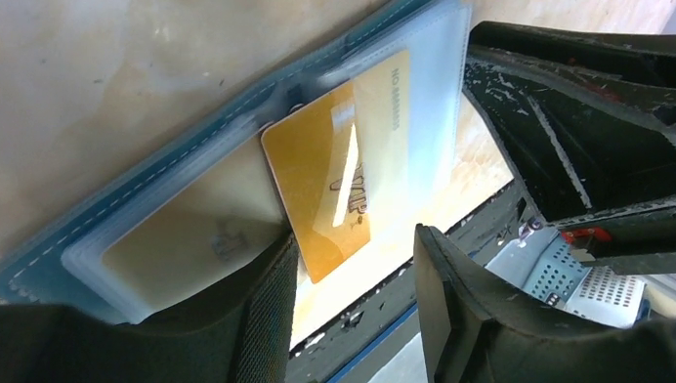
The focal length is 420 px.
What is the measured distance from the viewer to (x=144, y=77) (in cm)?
9.1

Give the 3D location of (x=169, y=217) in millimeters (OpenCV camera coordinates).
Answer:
(-43, 7, 110)

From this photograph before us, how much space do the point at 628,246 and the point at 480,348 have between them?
0.355 feet

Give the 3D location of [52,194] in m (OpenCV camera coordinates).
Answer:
(-0.060, 0.001, 0.091)

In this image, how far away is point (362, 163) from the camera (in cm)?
14.8

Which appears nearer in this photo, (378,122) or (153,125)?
(153,125)

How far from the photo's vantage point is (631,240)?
0.486ft

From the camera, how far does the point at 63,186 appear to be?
92 mm

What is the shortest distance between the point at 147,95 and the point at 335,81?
0.05 meters

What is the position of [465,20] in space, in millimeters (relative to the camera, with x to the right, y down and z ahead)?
(45, -61, 146)

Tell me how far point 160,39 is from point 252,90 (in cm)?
2.8

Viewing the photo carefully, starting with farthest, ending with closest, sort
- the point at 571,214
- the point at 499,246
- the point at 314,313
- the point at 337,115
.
the point at 499,246 > the point at 314,313 > the point at 571,214 > the point at 337,115

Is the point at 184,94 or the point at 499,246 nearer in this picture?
the point at 184,94

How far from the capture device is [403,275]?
11.07 inches

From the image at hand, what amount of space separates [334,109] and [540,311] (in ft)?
0.25

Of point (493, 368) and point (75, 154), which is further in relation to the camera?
point (75, 154)

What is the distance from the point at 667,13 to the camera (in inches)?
20.11

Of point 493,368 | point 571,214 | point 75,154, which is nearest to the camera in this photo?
point 493,368

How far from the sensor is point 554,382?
0.05 m

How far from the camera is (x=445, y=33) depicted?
0.463 ft

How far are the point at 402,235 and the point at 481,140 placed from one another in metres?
0.08

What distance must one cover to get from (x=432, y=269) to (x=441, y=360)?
24 millimetres

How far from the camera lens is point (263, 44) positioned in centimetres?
10.8
